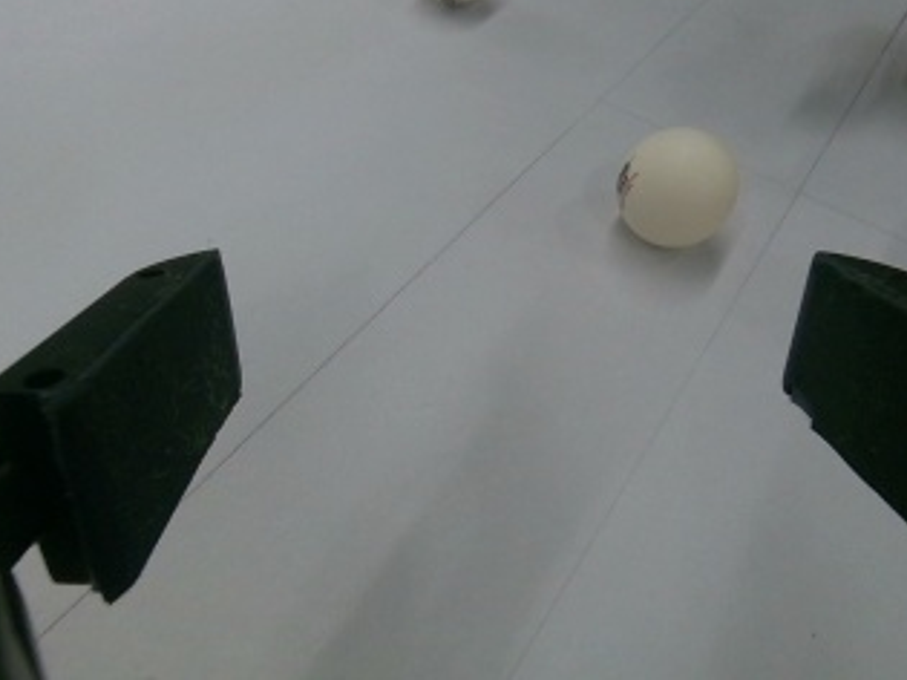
Query: how wide is the white ball at x=678, y=182, more than 2 centimetres? Answer yes or no.
Result: yes
